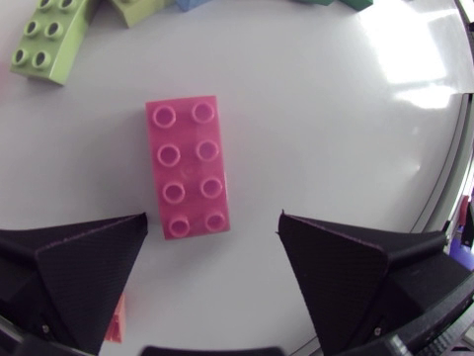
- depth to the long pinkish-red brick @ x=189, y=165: 9.4cm
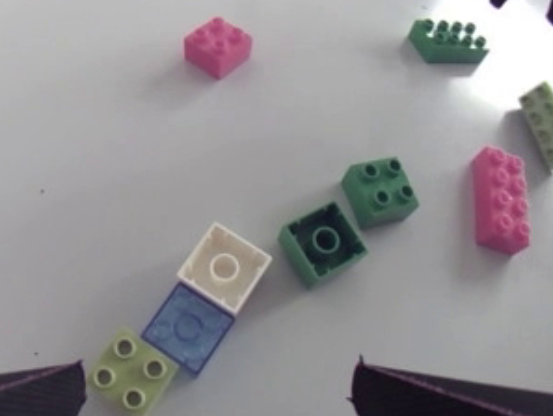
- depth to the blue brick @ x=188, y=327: 18.5cm
